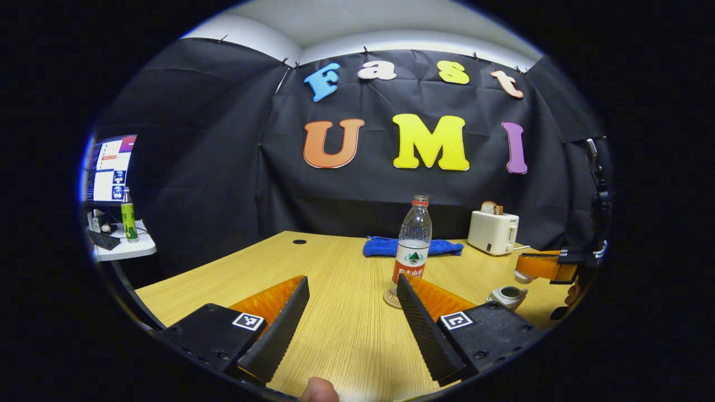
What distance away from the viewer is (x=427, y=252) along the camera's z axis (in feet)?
0.926

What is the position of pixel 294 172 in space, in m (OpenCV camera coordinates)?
(-0.276, -0.166, 0.758)

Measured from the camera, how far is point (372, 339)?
16.7 centimetres

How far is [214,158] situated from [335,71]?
85.7 cm

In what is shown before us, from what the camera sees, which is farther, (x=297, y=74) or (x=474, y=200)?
(x=297, y=74)

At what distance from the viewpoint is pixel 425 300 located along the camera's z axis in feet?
0.321

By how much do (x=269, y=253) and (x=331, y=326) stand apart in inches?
13.06

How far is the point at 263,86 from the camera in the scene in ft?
2.419

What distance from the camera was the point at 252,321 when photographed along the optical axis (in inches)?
2.31

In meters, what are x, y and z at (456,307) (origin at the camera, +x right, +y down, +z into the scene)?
(0.061, 0.070, 0.078)

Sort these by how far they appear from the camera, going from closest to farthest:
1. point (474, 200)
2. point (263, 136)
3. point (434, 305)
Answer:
point (434, 305), point (474, 200), point (263, 136)

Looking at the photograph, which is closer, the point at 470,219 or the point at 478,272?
the point at 478,272

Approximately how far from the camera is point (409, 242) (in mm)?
282

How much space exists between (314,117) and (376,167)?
437 millimetres

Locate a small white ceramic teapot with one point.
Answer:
(507,295)

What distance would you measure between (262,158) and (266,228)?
1.294ft

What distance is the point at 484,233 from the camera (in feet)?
1.665

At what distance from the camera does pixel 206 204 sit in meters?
0.551
